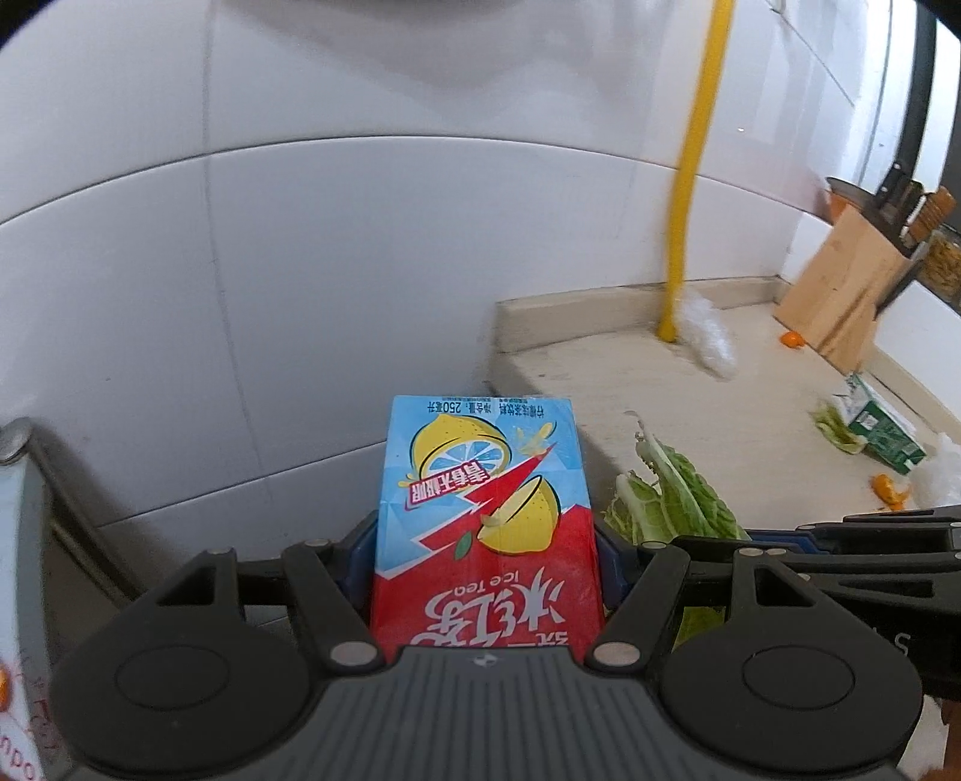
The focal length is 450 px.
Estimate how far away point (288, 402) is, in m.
0.299
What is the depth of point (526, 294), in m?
0.357
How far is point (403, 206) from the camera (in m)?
0.254
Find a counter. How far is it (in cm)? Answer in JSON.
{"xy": [691, 397], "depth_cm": 35.5}
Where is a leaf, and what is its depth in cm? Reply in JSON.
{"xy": [679, 493], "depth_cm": 16.6}
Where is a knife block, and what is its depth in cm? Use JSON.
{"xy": [853, 289], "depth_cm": 41.7}
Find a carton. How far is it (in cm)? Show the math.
Location: (481, 511)
Edges: (377, 522), (593, 527)
Apparent span = √((593 - 377)² + (527 - 522)²) = 216 px
True span ≈ 6.2 cm
Distance = focal length × true span / apparent span = 450 × 6.2 / 216 = 12.9 cm
